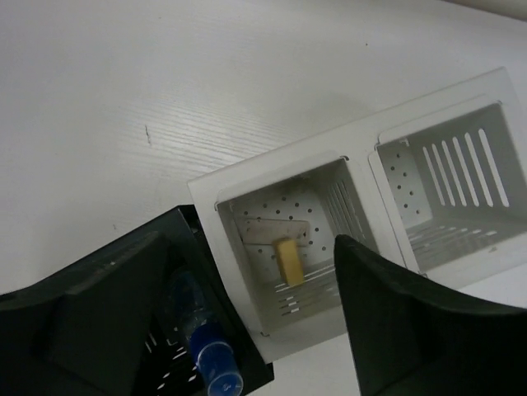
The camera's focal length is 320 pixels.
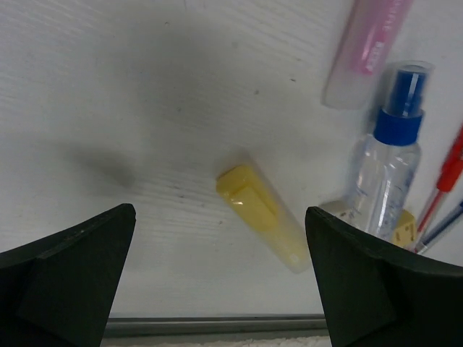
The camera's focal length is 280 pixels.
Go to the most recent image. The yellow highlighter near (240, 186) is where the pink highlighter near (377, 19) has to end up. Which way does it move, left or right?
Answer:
left
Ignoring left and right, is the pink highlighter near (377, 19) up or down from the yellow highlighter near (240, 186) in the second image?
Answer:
up
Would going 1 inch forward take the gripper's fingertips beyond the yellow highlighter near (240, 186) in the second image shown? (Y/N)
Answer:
Y.
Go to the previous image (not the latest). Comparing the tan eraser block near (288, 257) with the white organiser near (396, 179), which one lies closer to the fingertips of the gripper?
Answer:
tan eraser block
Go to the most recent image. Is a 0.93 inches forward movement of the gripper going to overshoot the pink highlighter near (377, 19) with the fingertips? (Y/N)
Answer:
N.
